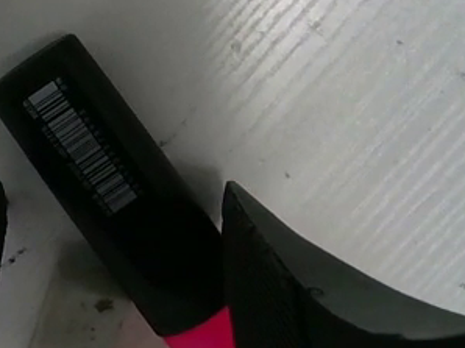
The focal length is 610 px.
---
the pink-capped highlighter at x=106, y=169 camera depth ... 134 millimetres
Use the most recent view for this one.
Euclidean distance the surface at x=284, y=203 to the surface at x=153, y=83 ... 46 millimetres
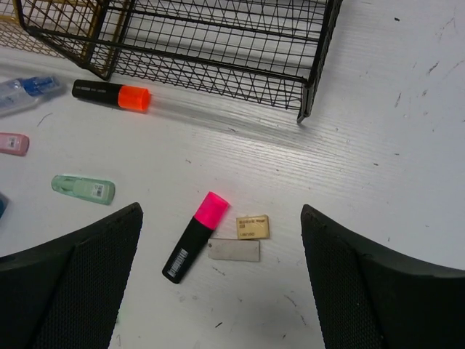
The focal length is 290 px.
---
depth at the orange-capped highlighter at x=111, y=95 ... 340 millimetres
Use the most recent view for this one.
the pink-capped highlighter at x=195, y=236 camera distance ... 300 millimetres
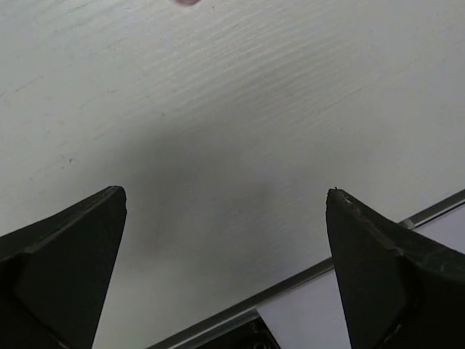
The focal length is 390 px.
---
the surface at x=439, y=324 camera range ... 65 millimetres
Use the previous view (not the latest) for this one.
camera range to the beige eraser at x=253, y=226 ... 291 millimetres
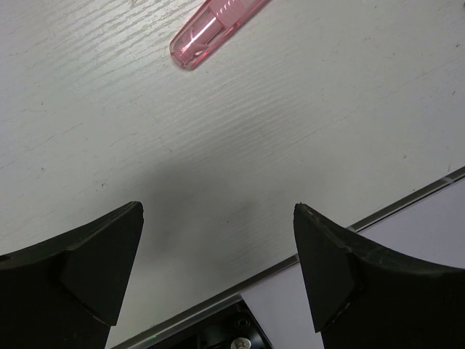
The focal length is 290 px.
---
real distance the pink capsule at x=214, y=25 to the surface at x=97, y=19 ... 73 millimetres
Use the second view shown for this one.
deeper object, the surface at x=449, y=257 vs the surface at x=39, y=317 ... The surface at x=449, y=257
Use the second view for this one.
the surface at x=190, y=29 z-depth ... 340 millimetres
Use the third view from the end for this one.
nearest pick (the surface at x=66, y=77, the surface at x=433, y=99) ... The surface at x=433, y=99
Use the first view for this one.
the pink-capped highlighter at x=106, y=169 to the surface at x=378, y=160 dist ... 68 millimetres
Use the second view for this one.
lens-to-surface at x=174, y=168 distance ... 328 millimetres
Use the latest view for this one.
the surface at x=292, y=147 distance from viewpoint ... 220 millimetres
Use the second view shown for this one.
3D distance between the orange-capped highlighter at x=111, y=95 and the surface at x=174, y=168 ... 119 millimetres
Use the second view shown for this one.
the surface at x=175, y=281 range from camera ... 305 millimetres
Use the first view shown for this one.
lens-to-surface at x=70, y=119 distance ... 130 millimetres
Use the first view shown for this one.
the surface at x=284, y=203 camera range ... 159 millimetres
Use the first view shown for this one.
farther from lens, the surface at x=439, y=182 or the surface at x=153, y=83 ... The surface at x=439, y=182
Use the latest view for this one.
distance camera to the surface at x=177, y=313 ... 255 millimetres
